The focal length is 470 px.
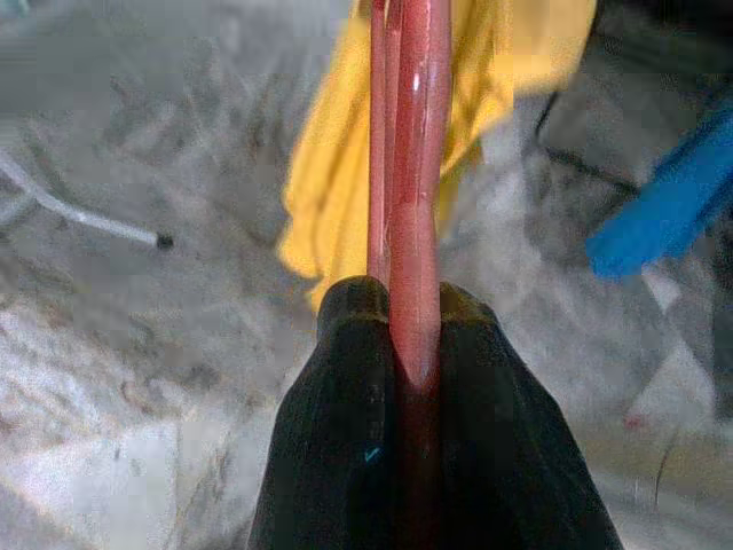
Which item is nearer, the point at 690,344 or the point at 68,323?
the point at 68,323

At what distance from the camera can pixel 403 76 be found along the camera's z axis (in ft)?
0.274

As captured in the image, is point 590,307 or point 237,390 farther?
point 590,307

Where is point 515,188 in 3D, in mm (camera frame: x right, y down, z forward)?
(369, -217, 1193)

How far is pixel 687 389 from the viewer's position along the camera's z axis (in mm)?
946

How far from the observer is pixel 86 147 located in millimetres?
1036

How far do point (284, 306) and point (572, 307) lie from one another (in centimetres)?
60.8

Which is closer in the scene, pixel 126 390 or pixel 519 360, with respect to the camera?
pixel 519 360

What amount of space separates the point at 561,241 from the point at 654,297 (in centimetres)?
24.1

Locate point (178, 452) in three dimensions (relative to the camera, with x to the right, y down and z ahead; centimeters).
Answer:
(-31.0, 28.6, 74.5)

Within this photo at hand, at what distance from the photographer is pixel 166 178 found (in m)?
1.021

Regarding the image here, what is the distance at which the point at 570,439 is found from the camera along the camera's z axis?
2.43 inches

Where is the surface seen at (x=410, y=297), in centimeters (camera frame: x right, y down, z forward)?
(0.6, 0.4, 7.5)

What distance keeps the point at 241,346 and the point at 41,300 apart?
14.57 inches

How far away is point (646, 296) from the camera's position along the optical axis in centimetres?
106.8

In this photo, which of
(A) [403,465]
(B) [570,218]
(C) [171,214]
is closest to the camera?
(A) [403,465]

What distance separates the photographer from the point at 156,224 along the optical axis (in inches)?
37.54

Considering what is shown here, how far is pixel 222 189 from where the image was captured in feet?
3.381

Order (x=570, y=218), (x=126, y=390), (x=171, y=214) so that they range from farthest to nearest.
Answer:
(x=570, y=218), (x=171, y=214), (x=126, y=390)

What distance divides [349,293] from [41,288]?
977 mm

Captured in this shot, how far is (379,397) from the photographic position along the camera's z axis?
0.201 feet

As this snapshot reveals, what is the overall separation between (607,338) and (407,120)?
40.59 inches

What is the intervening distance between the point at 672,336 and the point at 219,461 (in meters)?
0.957
